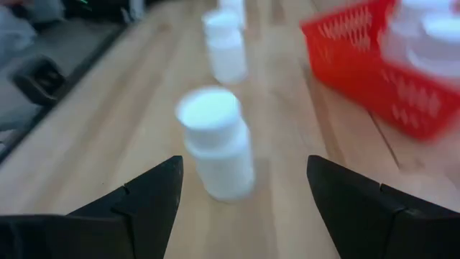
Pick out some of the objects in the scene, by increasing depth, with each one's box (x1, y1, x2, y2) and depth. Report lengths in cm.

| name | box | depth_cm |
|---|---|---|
| white plastic bottle | [176, 87, 255, 201] | 12.5 |
| white plastic bottle | [408, 14, 460, 91] | 14.7 |
| white plastic bottle | [380, 0, 454, 65] | 18.5 |
| red plastic basket | [301, 0, 460, 140] | 18.6 |
| white plastic bottle | [203, 10, 248, 84] | 24.0 |

